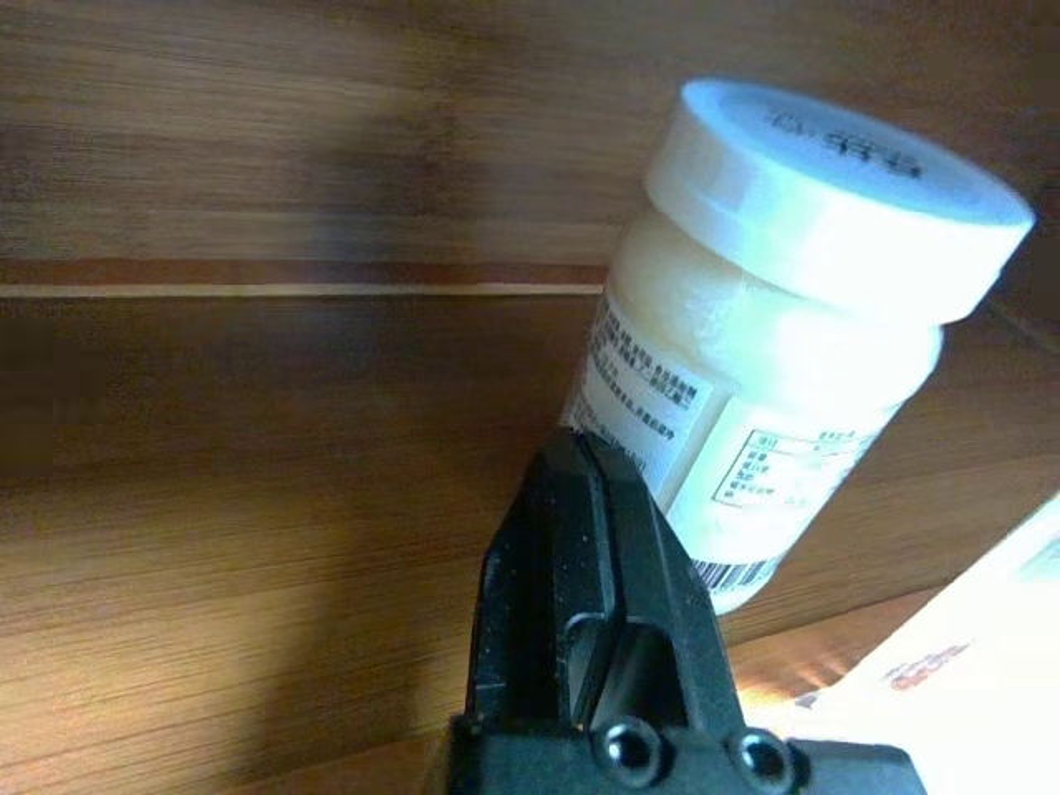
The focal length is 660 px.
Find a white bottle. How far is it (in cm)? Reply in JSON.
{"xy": [812, 244], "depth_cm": 8.6}
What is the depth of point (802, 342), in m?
0.100
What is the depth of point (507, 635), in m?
0.072
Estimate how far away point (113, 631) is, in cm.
12.8
